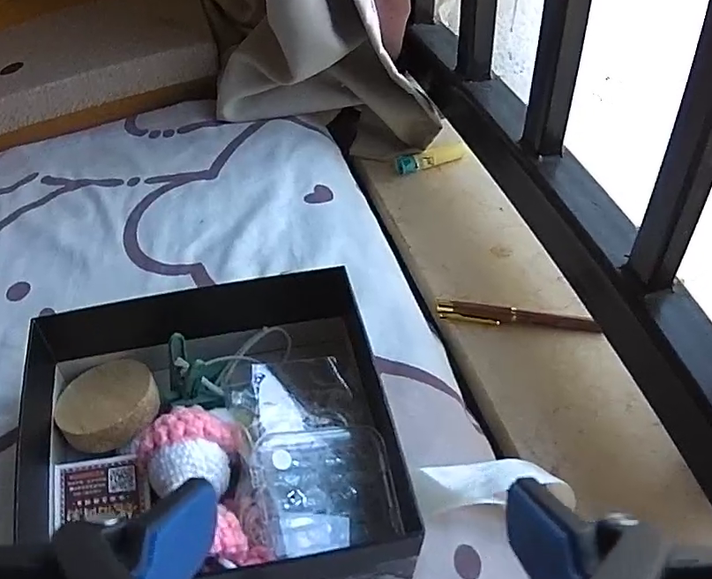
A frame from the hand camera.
**Question:** If I'm looking through this camera, how far away is the pink crochet toy at x=185, y=447?
**Answer:** 0.323m

**Question:** Which has the larger depth value, point x=341, y=66 or the black box at x=212, y=301?
**Answer:** point x=341, y=66

**Question:** Roughly how far is the black box at x=212, y=301 from the pink crochet toy at x=185, y=447 in the actual scene?
**Answer:** 0.099m

**Question:** does the camera sit more than 0.17m from point x=658, y=221
**Answer:** yes

**Question:** Point x=495, y=23 vs point x=446, y=48, which is nearer the lens?
**Answer:** point x=495, y=23

**Question:** Please report the distance between the lens and point x=536, y=155.
**Answer:** 0.483m

